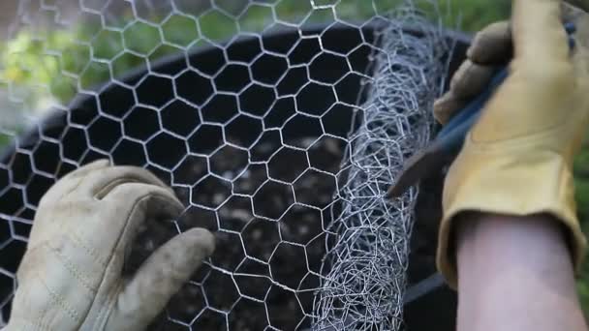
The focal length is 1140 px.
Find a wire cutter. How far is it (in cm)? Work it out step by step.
Position in the image: (452, 135)
Opposite edges: (387, 195), (571, 23)
Size in the image = sqrt((571 - 387)**2 + (195 - 23)**2) = 252 px
Actual size ~ 18.0 cm
Distance = focal length * actual size / size in the image = 1140 * 18.0 / 252 = 81.4 cm
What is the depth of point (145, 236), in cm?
105.4
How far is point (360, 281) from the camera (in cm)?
85.0
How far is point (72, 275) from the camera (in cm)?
85.0
